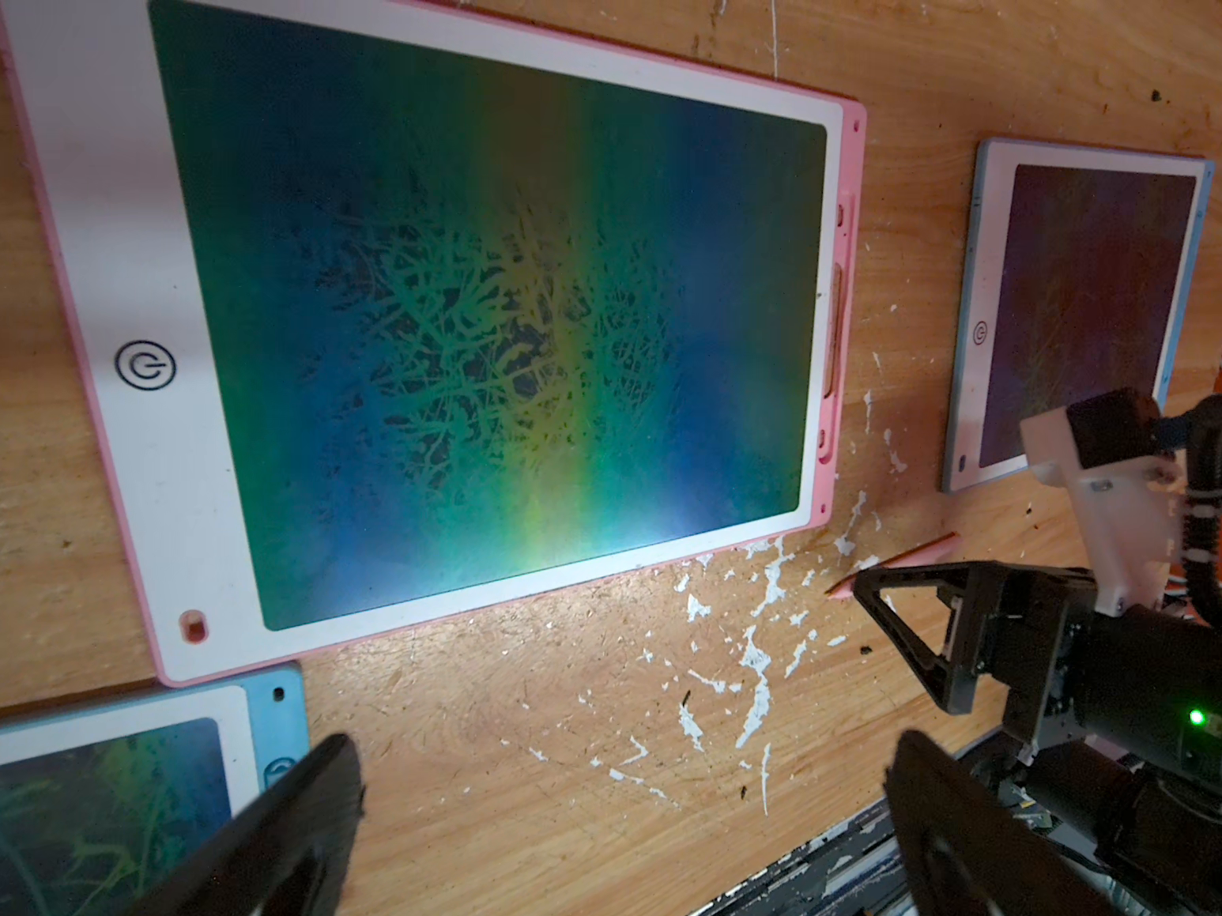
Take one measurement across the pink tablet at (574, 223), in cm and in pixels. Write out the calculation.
Physical size ≈ 29.2 cm
Endpoints: (78, 344), (861, 154)
Size in pixels = sqrt((861 - 78)^2 + (344 - 154)^2) = 806 px
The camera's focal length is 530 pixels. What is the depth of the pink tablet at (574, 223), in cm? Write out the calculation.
Depth = focal length * physical size / size in pixels = 530 * 29.2 / 806 = 19.2 cm
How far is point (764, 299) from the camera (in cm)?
23.8
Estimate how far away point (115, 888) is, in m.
0.169
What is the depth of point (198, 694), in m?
0.169
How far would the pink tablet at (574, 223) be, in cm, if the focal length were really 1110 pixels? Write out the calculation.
Depth = focal length * physical size / size in pixels = 1110 * 29.2 / 806 = 40.2 cm
